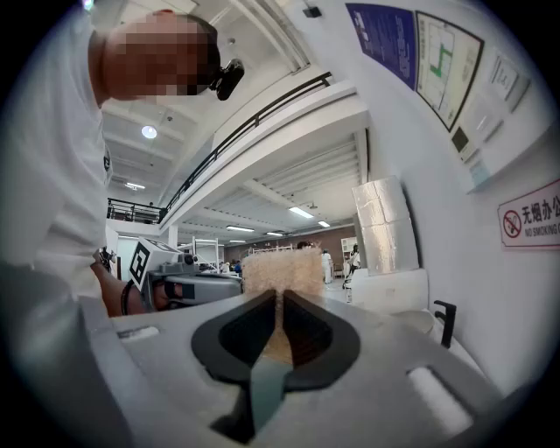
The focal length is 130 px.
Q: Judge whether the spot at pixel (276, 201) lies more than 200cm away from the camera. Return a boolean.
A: true
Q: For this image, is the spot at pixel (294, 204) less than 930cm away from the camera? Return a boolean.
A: true
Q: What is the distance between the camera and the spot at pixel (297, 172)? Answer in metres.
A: approx. 2.374m
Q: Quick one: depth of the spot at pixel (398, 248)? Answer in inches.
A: approx. 27.9in
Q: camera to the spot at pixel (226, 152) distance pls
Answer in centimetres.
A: approx. 187.1cm
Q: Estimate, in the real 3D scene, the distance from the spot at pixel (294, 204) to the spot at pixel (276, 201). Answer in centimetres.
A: approx. 80.9cm
